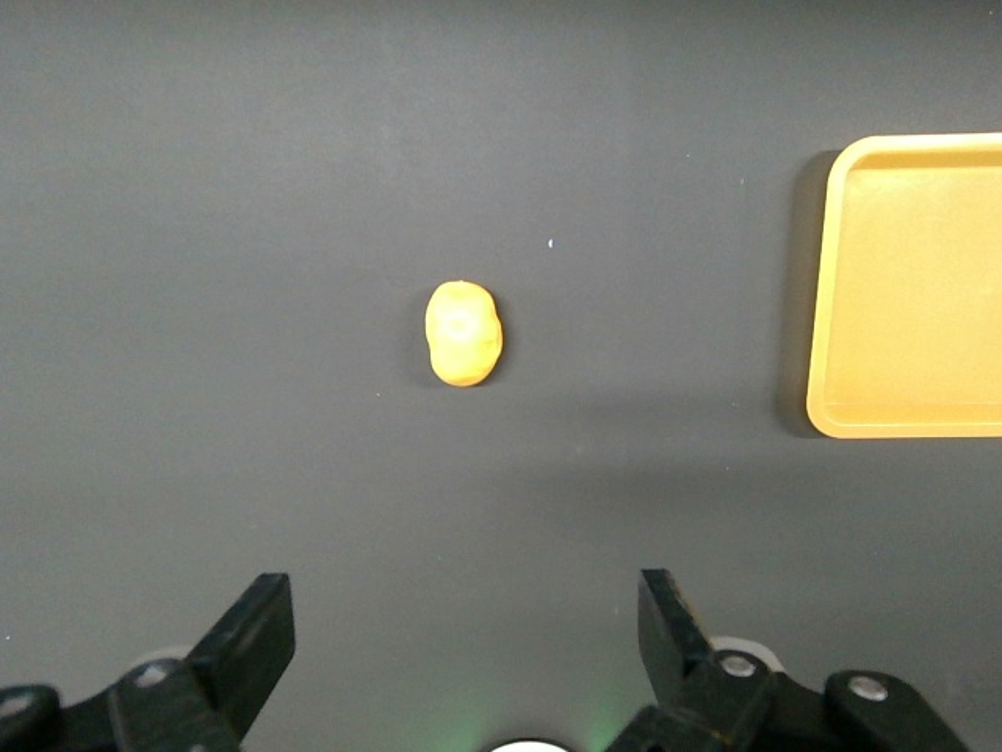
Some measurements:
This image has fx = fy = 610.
**Estimate the lumpy yellow-orange potato @ column 461, row 317's real width, not how big it looks in the image.
A. 37 millimetres B. 67 millimetres**
B

**Work out how long the lumpy yellow-orange potato @ column 461, row 317 is.
A. 59 millimetres B. 94 millimetres**
B

**how far between the orange-yellow tray @ column 905, row 356 and the lumpy yellow-orange potato @ column 461, row 317
A. 845 millimetres B. 1722 millimetres C. 204 millimetres D. 415 millimetres**
D

**Please report the distance between the lens and the lumpy yellow-orange potato @ column 461, row 317.
A. 61 millimetres B. 255 millimetres C. 523 millimetres D. 124 millimetres**
C

